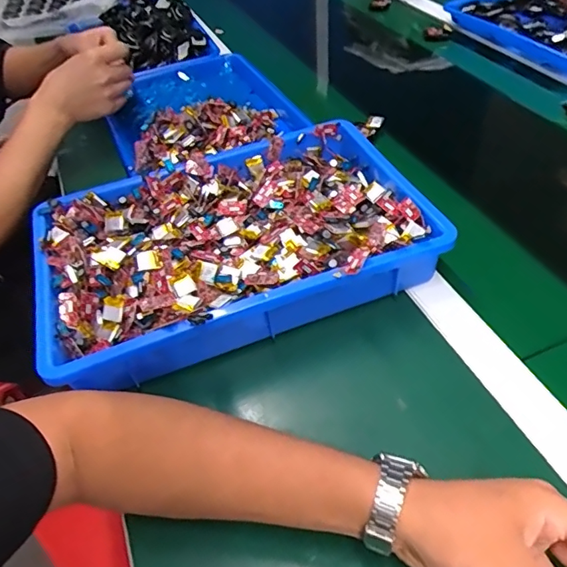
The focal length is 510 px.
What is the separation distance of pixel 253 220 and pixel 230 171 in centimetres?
8.8

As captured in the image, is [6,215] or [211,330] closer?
[211,330]

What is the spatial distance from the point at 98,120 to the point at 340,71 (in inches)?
39.42

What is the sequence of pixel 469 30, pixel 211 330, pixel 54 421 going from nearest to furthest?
pixel 54 421 → pixel 211 330 → pixel 469 30

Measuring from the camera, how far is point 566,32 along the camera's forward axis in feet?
2.58

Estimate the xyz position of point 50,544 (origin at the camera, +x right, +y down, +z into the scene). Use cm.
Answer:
(-29.2, 32.8, 64.5)

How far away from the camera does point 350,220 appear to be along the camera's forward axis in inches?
19.62

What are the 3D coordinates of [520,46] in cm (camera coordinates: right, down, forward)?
(38.3, -38.2, 82.9)

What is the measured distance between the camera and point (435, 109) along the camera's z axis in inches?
79.01

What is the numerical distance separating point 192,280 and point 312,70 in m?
1.19

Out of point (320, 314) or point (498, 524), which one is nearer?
point (498, 524)

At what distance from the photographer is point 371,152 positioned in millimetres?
557

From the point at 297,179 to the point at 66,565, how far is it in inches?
21.71

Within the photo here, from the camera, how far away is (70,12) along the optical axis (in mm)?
1090

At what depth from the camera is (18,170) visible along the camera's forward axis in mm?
667

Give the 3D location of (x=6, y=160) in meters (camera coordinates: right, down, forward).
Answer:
(-0.352, -0.157, 0.653)

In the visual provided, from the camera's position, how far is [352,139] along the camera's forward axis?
1.990 ft

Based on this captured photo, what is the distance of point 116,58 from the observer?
68.6 centimetres

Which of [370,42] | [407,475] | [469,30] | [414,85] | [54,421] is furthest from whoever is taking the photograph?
[414,85]

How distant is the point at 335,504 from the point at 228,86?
28.47 inches

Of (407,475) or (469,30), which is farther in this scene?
(469,30)

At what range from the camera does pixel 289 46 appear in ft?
4.68

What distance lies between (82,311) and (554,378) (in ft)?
1.56
